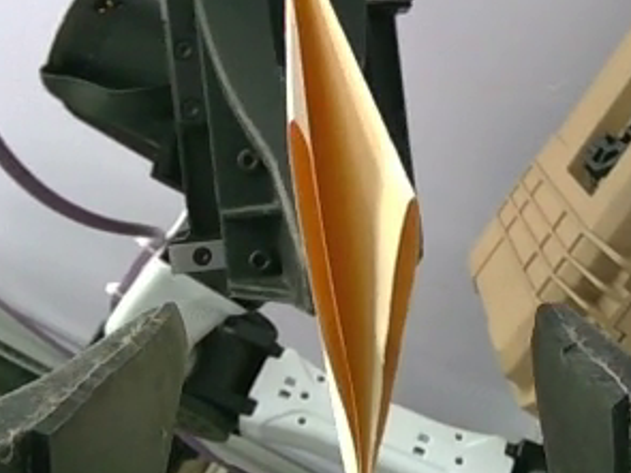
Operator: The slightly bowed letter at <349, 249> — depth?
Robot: It's about 127mm away.
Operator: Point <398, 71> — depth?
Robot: It's about 276mm away.
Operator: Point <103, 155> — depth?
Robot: It's about 839mm away.
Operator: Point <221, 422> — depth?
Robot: It's about 609mm away.
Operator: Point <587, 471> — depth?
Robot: It's about 104mm away.
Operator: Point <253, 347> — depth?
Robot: It's about 620mm away.
